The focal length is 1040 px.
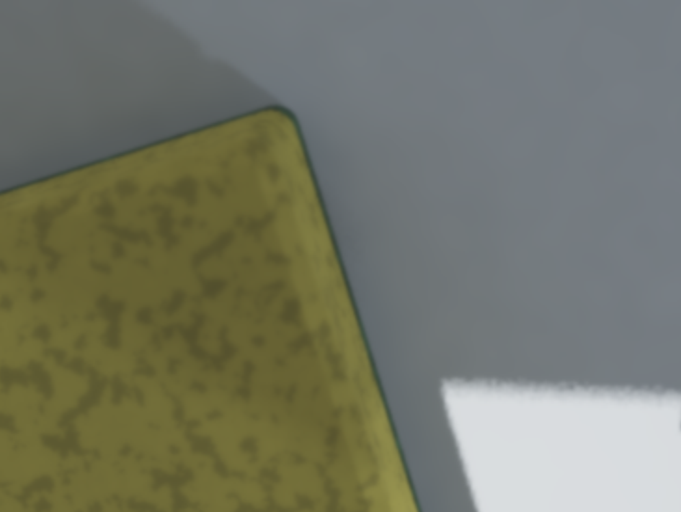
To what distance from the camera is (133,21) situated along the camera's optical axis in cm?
13.4

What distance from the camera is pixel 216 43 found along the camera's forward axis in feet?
0.442

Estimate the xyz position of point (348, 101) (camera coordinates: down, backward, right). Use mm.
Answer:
(-20, -136, 1)

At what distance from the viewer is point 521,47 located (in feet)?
0.439

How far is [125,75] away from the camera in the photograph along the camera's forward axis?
13.6cm

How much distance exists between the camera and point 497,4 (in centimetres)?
13.3

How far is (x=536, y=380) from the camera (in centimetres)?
14.4

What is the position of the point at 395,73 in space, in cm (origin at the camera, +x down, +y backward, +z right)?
(-2.3, -13.5, 0.7)

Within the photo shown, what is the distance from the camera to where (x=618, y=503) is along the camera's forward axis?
149 millimetres

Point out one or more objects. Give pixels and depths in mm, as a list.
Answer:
- sponge [140,503]: 113 mm

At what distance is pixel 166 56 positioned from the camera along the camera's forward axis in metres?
0.135
